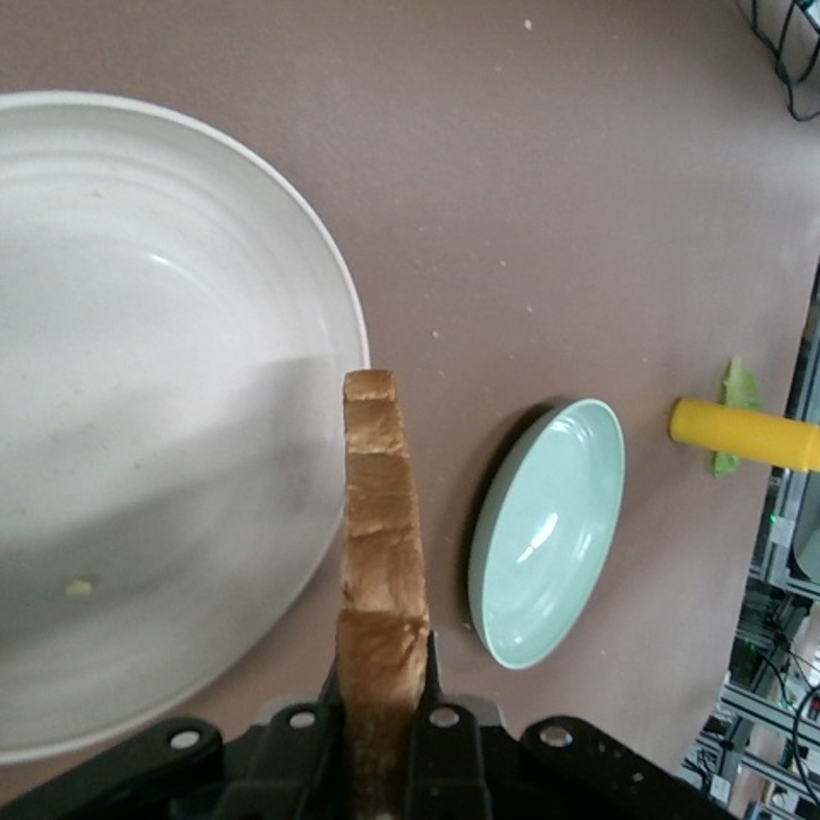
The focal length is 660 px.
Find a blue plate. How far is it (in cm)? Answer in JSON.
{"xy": [547, 521], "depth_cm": 50.6}
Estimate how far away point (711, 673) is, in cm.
134.3
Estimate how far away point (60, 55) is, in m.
0.189
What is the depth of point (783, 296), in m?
1.043
